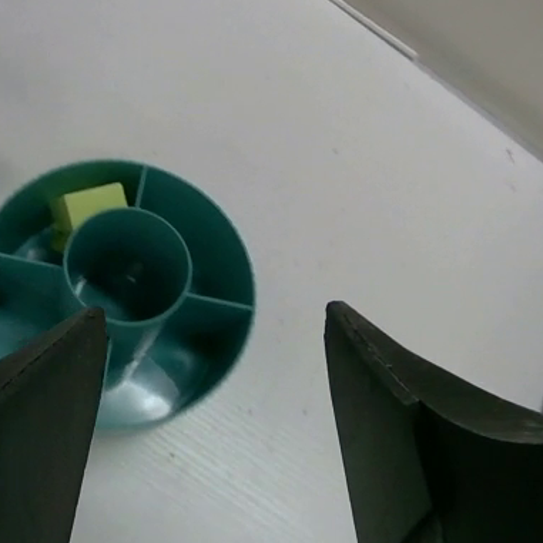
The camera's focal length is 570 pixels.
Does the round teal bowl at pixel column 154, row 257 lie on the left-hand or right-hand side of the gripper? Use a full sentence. Relative to the end effector, the round teal bowl at pixel column 154, row 257 falls on the left.
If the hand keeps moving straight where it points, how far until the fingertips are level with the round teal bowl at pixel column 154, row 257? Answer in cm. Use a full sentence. To be level with the round teal bowl at pixel column 154, row 257, the gripper must still advance 11.9 cm.
